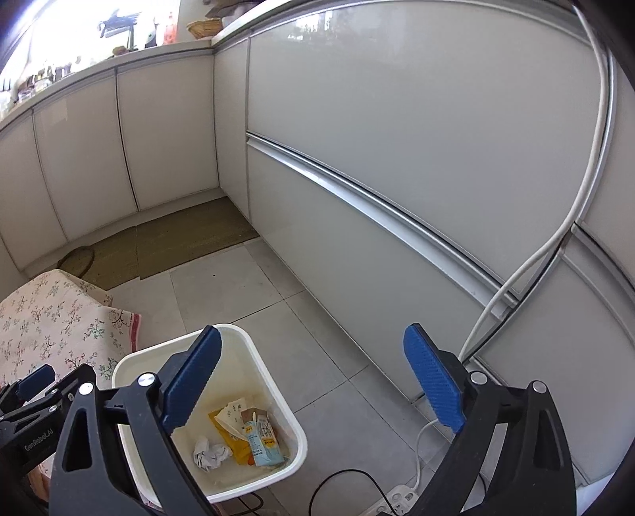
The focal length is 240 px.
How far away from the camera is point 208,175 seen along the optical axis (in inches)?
38.86

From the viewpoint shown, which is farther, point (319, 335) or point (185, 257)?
point (185, 257)

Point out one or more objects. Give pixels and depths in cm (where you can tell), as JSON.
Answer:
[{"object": "white bin", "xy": [291, 416], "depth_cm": 23.9}, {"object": "power strip", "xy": [397, 495]}, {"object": "light-blue drink carton", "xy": [261, 439], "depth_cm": 36.1}, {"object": "crumpled white paper", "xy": [210, 453], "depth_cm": 33.1}]

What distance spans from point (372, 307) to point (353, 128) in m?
0.30

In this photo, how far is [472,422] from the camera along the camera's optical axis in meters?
0.05

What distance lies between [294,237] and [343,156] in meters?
0.27

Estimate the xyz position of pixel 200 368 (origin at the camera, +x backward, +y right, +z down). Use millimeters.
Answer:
(-83, -44, 42)

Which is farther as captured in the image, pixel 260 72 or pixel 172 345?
pixel 260 72

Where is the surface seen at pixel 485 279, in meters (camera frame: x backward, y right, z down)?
(-0.225, 0.193, 0.018)

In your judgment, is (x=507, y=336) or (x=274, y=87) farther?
(x=274, y=87)

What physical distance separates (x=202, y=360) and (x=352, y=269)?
14.68 inches

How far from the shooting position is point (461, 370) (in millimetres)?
72

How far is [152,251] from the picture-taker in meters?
0.81

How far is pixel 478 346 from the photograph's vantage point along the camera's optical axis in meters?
0.25

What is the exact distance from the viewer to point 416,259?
0.31 m

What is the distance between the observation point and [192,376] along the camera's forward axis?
0.08 m

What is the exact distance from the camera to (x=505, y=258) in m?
0.20

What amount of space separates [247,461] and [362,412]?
0.28 meters
